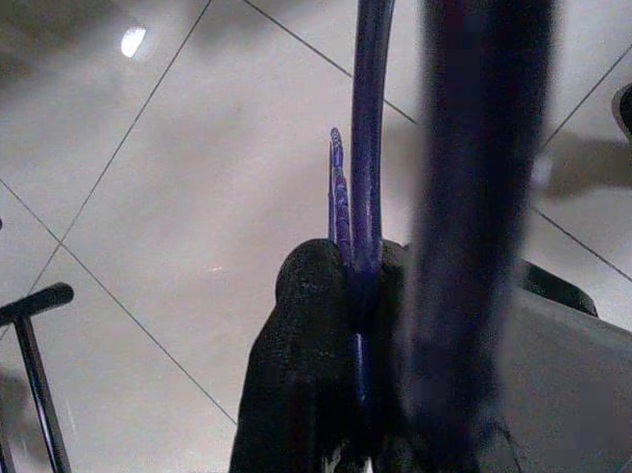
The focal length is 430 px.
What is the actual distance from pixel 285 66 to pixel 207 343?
482 mm

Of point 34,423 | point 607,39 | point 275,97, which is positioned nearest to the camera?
point 607,39

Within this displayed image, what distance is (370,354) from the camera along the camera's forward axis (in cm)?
6.9

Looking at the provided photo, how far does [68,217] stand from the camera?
821mm

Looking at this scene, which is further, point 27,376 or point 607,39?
point 27,376

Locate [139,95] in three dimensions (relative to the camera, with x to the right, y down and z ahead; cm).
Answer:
(-32.5, -25.8, 76.8)

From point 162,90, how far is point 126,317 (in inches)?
16.55

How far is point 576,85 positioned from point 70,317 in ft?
3.09

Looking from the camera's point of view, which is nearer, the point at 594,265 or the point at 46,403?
the point at 594,265

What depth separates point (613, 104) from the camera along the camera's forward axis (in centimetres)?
54.8

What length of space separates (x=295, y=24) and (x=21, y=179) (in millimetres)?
643

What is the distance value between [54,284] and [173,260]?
282mm

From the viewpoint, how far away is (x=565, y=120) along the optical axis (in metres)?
0.56

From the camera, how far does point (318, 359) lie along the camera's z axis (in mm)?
60

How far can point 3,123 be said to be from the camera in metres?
0.88

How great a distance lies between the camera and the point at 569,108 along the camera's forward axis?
56.0cm

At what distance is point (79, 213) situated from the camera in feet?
2.66

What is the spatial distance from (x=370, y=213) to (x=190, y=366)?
74.3 centimetres

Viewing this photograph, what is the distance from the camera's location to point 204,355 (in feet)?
2.41

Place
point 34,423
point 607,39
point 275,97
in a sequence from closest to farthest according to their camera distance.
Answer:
point 607,39
point 275,97
point 34,423

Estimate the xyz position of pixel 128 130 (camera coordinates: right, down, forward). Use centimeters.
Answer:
(-34.7, -19.5, 77.6)

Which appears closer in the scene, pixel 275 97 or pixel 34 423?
pixel 275 97

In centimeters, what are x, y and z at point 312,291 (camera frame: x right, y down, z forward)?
(-0.1, 0.9, 6.9)
